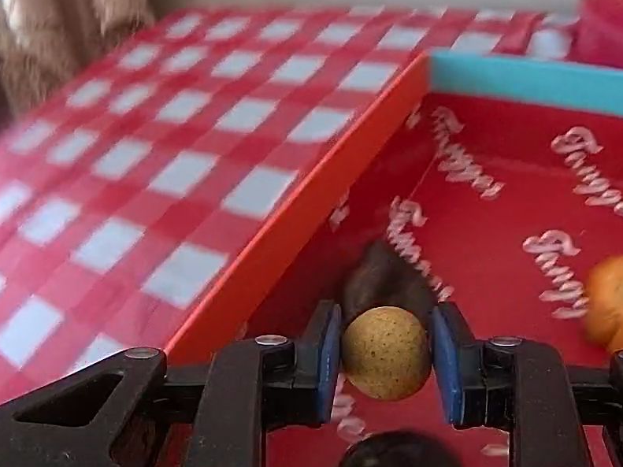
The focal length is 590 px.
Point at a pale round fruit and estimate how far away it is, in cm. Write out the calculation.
Position in the image: (385, 342)
Endpoints: (386, 306), (386, 399)
Span in the image = 399 - 306 = 93 px
True span ≈ 2.2 cm
Depth = focal length * true span / span in the image = 590 * 2.2 / 93 = 14.0 cm
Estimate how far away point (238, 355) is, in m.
0.09
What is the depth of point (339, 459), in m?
0.17
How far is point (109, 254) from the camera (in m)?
0.26
